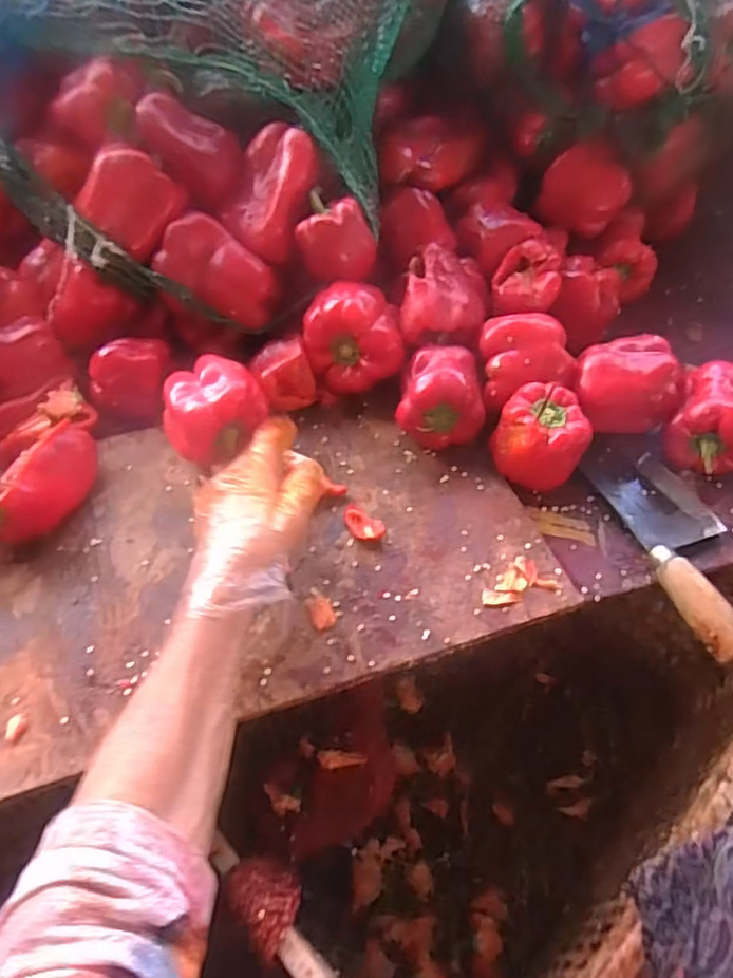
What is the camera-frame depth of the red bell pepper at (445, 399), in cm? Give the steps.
Opposite edges: (439, 346), (439, 450)
True size across the line of sight ≈ 9.5 cm
Apparent size = 450 - 346 = 104 px
Focal length ≈ 640 px
Distance from the camera = focal length · true size / apparent size = 640 · 9.5 / 104 = 58.5 cm
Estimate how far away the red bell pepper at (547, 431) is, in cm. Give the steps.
Opposite edges: (541, 383), (541, 493)
True size across the line of sight ≈ 9.7 cm
Apparent size = 493 - 383 = 110 px
Distance from the camera = focal length · true size / apparent size = 640 · 9.7 / 110 = 56.4 cm
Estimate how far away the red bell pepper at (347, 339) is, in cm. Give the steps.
Opposite edges: (349, 282), (349, 395)
True size across the line of sight ≈ 10.8 cm
Apparent size = 395 - 282 = 113 px
Distance from the camera = focal length · true size / apparent size = 640 · 10.8 / 113 = 61.2 cm
